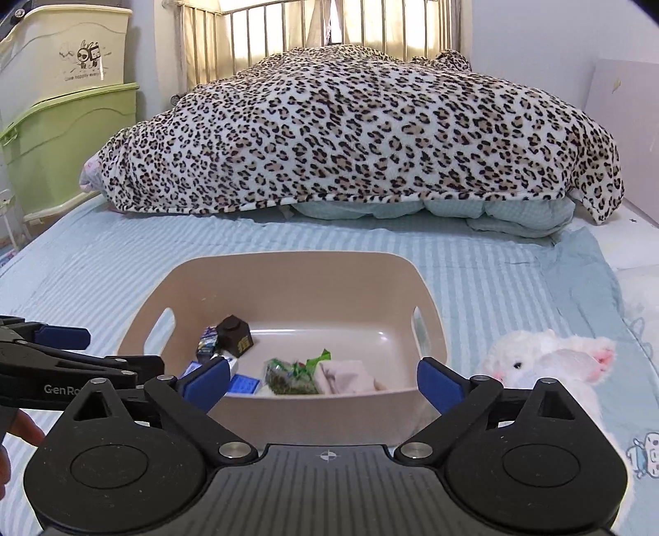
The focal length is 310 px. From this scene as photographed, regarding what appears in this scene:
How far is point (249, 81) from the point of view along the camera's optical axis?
2.261 feet

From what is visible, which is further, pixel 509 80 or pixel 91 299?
pixel 509 80

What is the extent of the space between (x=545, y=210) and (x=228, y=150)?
71.5cm

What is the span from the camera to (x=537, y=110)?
0.44 meters

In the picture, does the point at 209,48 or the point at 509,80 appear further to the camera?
the point at 209,48

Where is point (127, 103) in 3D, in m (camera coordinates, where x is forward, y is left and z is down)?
(1.027, 0.957, -0.880)

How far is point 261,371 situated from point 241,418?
141mm

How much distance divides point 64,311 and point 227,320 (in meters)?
0.38

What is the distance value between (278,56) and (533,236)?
55.56 inches

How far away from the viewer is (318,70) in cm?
58.5

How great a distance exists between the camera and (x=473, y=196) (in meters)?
0.55

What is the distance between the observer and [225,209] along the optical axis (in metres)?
0.69

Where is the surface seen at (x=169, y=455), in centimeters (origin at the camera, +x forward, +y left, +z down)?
(5.0, 3.3, 3.4)

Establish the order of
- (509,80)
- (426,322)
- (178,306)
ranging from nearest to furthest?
(426,322) < (178,306) < (509,80)

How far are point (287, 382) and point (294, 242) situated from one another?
1.324ft

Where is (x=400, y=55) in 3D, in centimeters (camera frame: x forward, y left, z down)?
(137.2, -41.7, -135.5)

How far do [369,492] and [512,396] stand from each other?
60 millimetres

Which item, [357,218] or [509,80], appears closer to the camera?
[357,218]

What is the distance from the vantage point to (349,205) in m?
0.65

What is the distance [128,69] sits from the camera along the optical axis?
3.305 ft

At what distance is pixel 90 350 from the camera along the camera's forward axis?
360mm

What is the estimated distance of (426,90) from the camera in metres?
0.51

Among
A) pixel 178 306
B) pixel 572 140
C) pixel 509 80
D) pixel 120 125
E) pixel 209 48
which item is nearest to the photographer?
pixel 178 306
